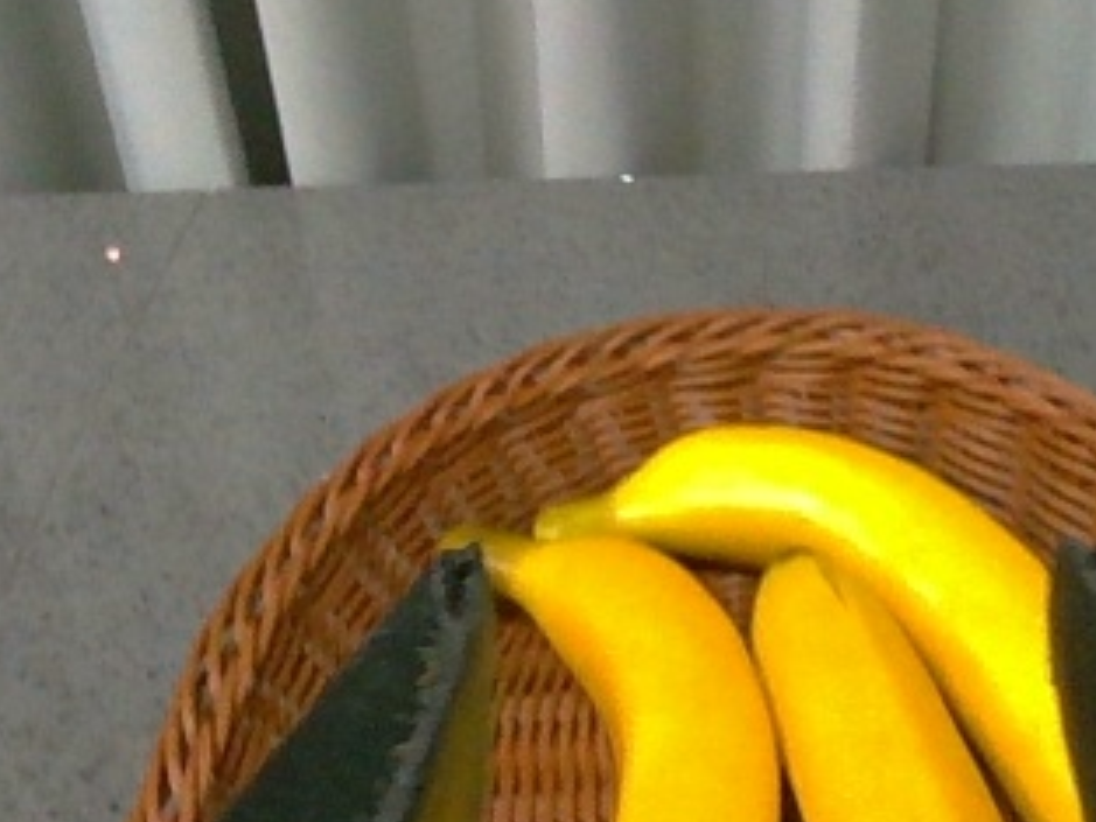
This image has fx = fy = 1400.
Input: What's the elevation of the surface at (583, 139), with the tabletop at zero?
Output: 1.5 cm
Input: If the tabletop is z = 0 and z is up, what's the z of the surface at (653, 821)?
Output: 4.6 cm
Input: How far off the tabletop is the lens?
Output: 30.0 cm
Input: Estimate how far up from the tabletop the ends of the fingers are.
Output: 22.6 cm
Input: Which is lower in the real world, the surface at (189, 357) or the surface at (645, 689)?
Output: The surface at (189, 357)
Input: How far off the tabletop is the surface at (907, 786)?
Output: 4.5 cm
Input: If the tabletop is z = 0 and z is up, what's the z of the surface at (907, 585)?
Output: 4.4 cm
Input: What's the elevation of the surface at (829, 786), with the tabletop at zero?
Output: 4.1 cm
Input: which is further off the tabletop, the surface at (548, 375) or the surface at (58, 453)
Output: The surface at (548, 375)
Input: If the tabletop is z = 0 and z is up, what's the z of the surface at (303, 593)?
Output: 5.8 cm
